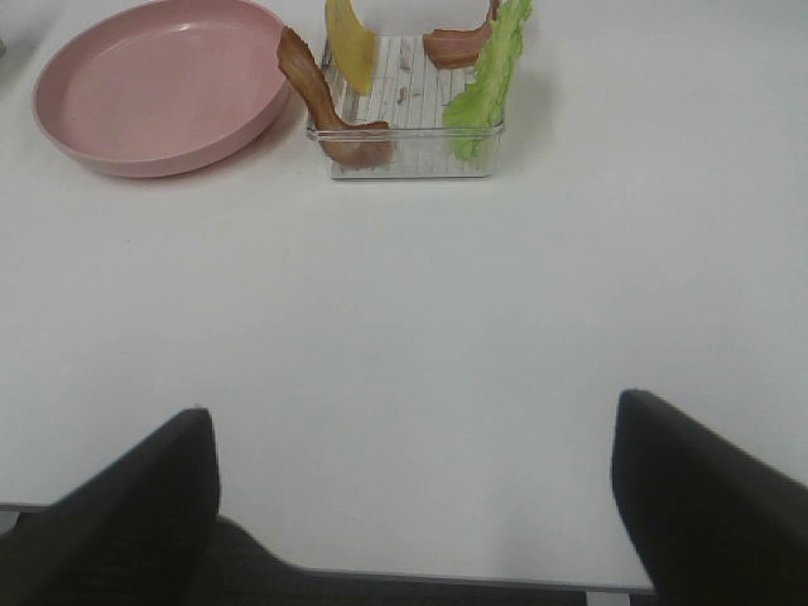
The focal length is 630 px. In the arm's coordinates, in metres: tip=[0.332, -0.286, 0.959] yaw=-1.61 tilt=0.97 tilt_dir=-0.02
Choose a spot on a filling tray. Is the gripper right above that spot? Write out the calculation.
Filling tray: pixel (404, 158)
Going straight down, the gripper lands: below the picture
Gap right in the picture ~ 0.001 m
Gap up in the picture ~ 0.266 m
Picture right, in the arm's axes = (cos(yaw), sin(yaw)) = (cos(-1.61), sin(-1.61)) = (-0.039, -0.999)
Picture up, in the arm's axes = (-sin(yaw), cos(yaw)) = (0.999, -0.039)
Move = gap right * picture right + gap up * picture up = 0.001 * (-0.039, -0.999) + 0.266 * (0.999, -0.039) = (0.266, -0.011) m
Goal = tip + move = (0.332, -0.286) + (0.266, -0.011) = (0.598, -0.297) m
Distance to move = sqrt(0.266**2 + (-0.011)**2) = 0.266 m
Lined up (within 0.02 m)? 0.266 >= 0.02, so no
